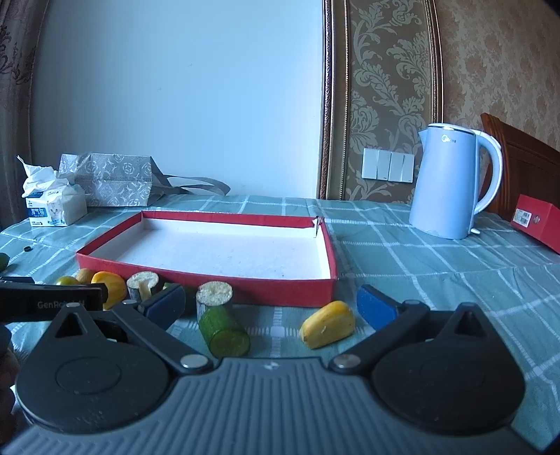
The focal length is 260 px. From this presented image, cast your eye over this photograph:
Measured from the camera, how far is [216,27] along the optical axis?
2.161ft

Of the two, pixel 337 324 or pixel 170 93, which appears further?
pixel 170 93

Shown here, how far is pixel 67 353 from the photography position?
1.84 inches

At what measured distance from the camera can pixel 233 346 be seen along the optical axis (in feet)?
0.60

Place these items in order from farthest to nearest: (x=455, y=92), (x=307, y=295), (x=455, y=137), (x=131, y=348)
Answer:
(x=455, y=92)
(x=455, y=137)
(x=307, y=295)
(x=131, y=348)

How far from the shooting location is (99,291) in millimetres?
141

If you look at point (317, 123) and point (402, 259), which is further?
point (317, 123)

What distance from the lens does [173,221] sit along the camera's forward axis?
434mm

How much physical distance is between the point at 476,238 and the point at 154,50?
3.573 ft

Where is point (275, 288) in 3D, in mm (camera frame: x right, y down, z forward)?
(4, 62, 243)

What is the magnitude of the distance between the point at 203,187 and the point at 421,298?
59.2cm

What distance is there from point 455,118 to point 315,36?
0.56 meters

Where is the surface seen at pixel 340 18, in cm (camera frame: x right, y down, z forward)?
(20.2, -59.9, 56.9)

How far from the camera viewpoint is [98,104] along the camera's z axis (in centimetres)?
74.4

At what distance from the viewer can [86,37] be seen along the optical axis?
0.64 m

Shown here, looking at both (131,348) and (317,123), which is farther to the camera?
(317,123)

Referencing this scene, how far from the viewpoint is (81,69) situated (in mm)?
689

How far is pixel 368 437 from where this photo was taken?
3.3cm

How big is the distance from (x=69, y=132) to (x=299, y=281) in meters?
1.08

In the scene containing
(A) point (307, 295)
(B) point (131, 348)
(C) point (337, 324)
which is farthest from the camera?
(A) point (307, 295)

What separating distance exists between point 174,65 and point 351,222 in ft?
2.42

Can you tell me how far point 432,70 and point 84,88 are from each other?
4.087ft

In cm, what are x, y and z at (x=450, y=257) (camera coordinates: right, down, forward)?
(30.4, 5.8, 36.2)
